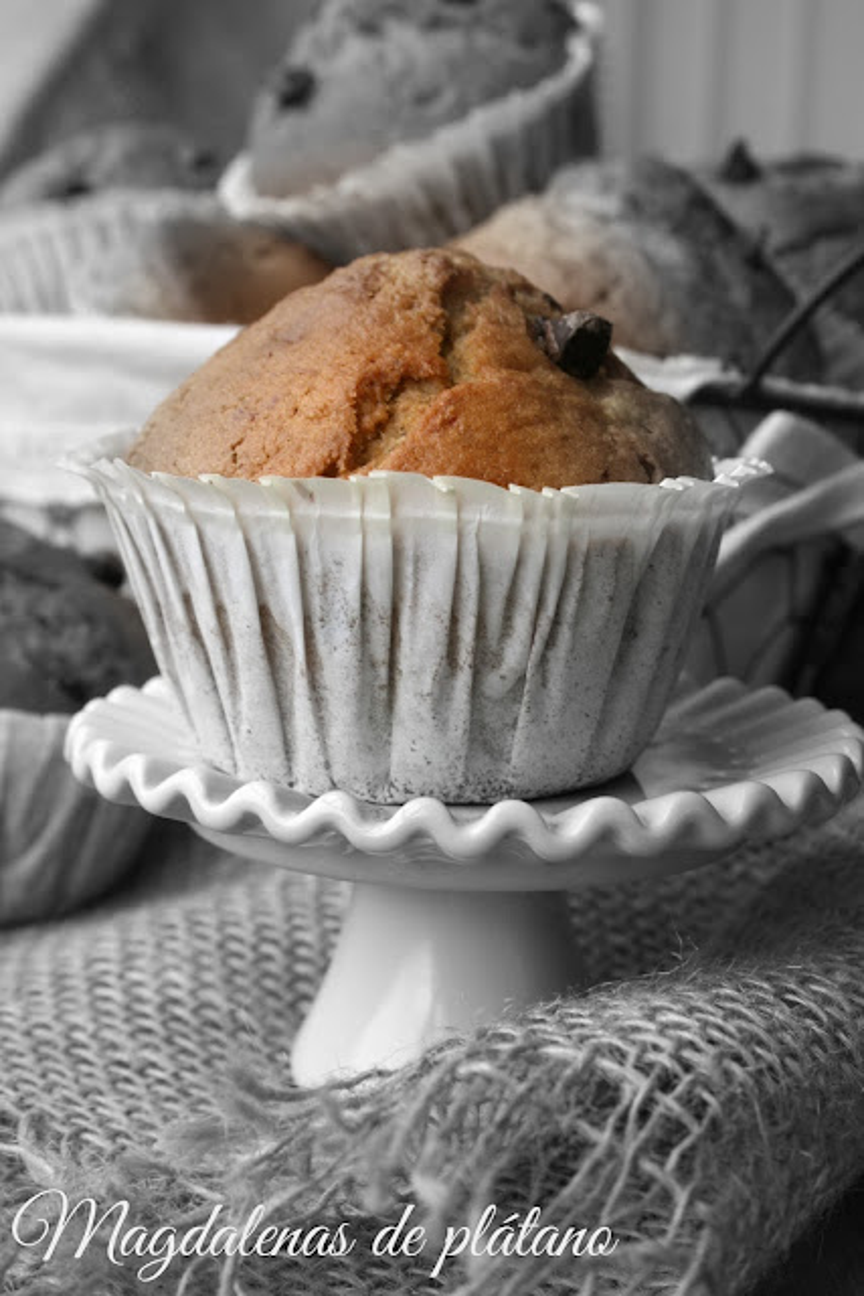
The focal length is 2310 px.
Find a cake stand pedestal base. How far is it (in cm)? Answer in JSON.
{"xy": [429, 973], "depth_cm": 26.1}
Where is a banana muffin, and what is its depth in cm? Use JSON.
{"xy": [421, 387], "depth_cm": 24.9}
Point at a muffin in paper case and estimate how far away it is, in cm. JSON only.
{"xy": [415, 624], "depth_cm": 23.9}
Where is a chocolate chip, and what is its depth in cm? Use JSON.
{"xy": [573, 341], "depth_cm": 25.3}
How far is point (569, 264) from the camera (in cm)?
34.0
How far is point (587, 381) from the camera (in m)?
0.26
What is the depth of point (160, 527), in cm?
24.5
